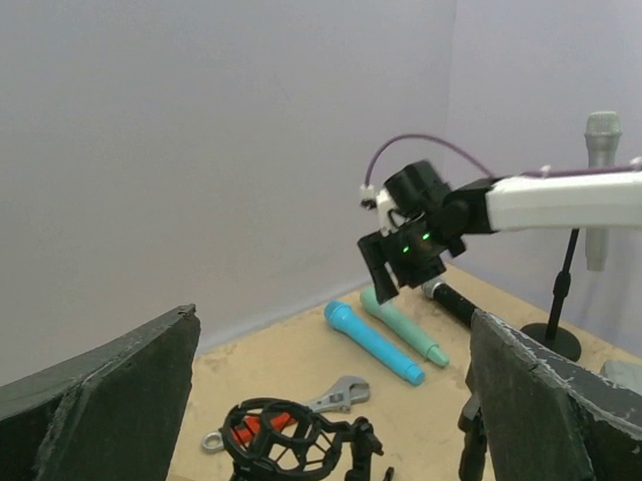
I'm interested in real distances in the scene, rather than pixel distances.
Euclidean the spot at [556, 141]–the spot at [60, 169]: 81 cm
lens-to-spot at [631, 250] distance: 82 cm
distance the spot at [631, 250] to the spot at [123, 355]: 92 cm
viewer distance to the spot at [60, 169]: 67 cm
